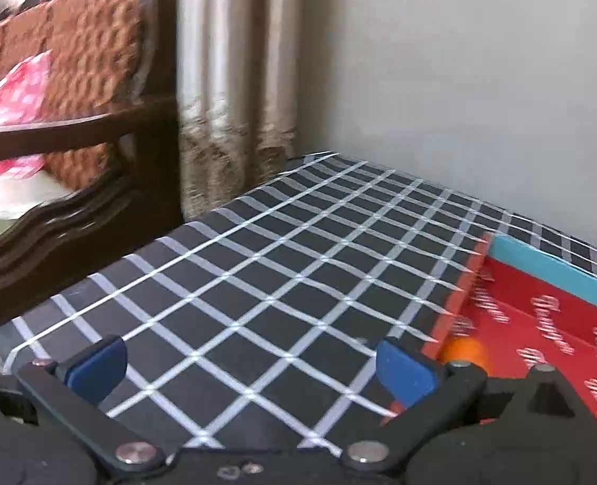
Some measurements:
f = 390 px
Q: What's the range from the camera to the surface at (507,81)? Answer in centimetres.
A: 47.7 centimetres
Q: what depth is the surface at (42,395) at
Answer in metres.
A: 0.066 metres
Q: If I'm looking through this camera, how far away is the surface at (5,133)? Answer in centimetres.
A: 41.7 centimetres
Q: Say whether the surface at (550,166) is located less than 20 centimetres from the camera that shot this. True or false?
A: false
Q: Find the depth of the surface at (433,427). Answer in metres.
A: 0.069 metres
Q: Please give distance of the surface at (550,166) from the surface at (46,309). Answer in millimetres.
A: 637 millimetres
